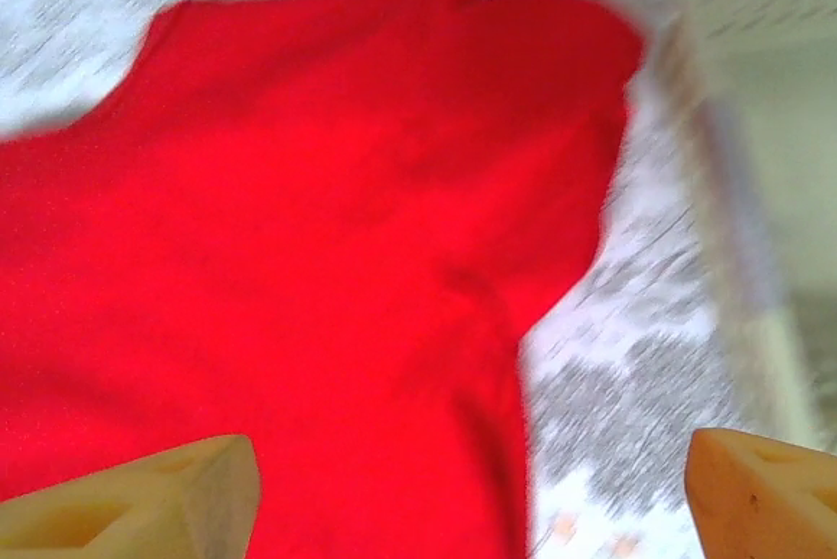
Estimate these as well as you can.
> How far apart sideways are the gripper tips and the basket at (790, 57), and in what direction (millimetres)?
168 to the right
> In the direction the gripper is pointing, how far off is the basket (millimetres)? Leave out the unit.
230
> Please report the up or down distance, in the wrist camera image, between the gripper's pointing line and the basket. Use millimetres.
37 up
